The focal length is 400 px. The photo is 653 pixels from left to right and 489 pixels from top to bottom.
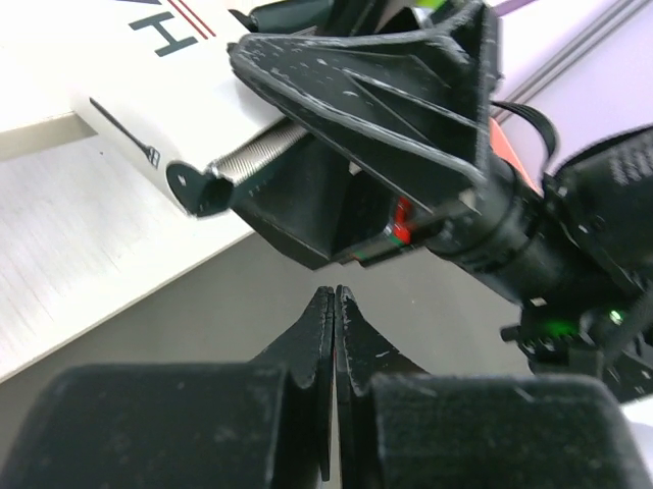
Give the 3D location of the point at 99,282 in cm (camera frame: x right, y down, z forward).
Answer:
(-22.2, 3.6, 37.7)

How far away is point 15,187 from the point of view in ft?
1.240

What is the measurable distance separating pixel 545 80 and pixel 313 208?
0.839 meters

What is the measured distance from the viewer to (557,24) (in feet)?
2.294

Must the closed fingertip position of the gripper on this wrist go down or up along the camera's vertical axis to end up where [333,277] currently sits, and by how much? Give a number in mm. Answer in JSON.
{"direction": "down", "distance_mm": 29}

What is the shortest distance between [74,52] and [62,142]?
0.113 ft

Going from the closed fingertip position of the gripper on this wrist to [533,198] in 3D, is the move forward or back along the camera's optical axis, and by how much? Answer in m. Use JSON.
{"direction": "forward", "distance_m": 0.047}

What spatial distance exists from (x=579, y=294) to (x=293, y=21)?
0.200 meters

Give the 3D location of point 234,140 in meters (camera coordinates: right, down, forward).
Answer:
(-0.030, -0.032, 0.122)

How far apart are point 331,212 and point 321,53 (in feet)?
0.256

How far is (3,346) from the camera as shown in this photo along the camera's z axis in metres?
0.321

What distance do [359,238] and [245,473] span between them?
0.468ft

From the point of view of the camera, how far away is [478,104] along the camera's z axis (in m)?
0.134

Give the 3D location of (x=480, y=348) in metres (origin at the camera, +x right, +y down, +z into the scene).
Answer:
(0.253, 0.177, 0.677)

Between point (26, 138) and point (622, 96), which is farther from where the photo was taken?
point (622, 96)

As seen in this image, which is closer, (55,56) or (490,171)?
(55,56)

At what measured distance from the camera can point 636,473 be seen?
1.13 inches

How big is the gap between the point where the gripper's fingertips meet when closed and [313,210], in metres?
0.049

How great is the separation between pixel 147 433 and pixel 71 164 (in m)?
0.473

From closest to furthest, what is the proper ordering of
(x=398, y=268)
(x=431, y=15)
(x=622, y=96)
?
(x=431, y=15)
(x=398, y=268)
(x=622, y=96)

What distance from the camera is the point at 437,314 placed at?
666 mm

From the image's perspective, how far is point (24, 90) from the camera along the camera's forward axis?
123 mm

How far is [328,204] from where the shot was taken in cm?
18.9

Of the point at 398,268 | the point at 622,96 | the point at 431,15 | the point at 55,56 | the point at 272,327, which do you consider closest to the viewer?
the point at 55,56

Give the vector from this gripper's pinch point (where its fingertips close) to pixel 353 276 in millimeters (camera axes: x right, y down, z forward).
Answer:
(32, 29, 464)

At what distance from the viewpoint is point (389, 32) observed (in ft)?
0.712

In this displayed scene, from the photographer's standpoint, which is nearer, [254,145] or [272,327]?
[254,145]
